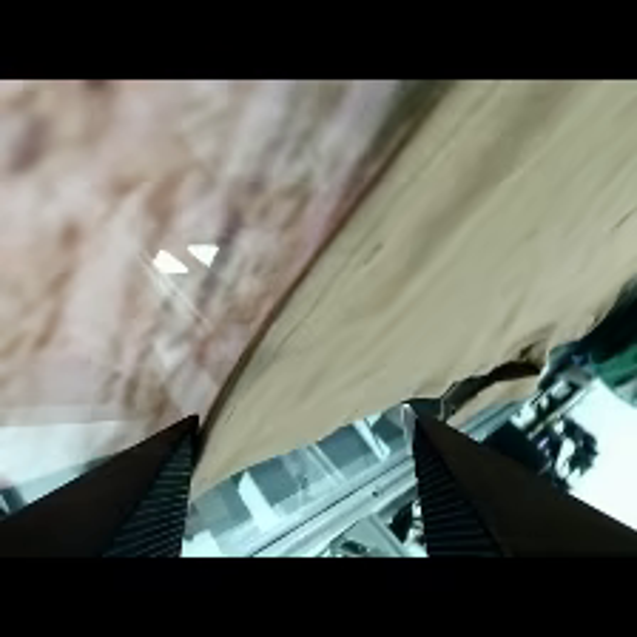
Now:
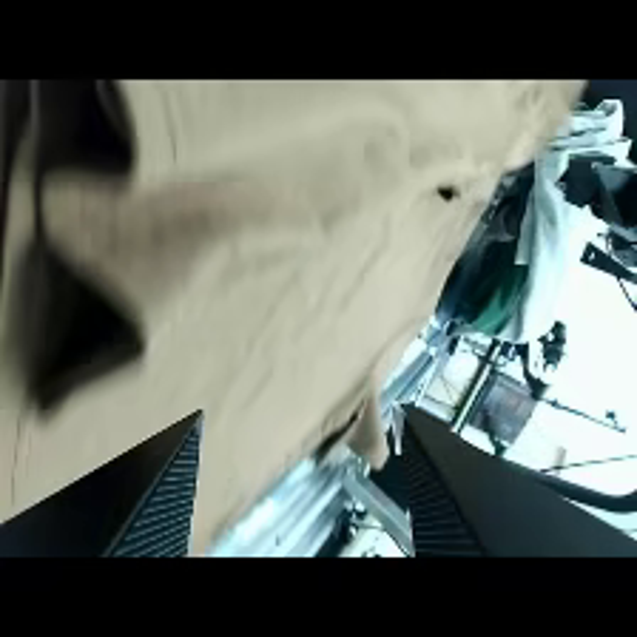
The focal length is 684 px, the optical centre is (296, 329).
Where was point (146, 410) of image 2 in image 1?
[585, 145]
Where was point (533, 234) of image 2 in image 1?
out of view
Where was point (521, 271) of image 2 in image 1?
out of view
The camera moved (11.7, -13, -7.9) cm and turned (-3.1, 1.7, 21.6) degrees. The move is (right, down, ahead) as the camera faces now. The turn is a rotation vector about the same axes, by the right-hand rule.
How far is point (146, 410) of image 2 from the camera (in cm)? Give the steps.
Same point in image 1: (585, 145)
Lens distortion: small
Without the rotation = (585, 145) rotated by (3.1, -1.7, -21.6) degrees = (472, 16)
Disparity in y = 16 - 410 = -394 px
Pixels from centre = 16 - 329 = -313 px
Depth = (focal length · move down - pixels from centre · move ahead) / disparity = (684 · (-13) - (-313) · (-7.9)) / (-394) = (-8892 - 2472.7) / (-394) = -11364.7 / (-394) = 28.8 cm
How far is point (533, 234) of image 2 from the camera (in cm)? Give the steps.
Same point in image 1: out of view, so can't triangulate
Depth by eye ≈ 90.7 cm
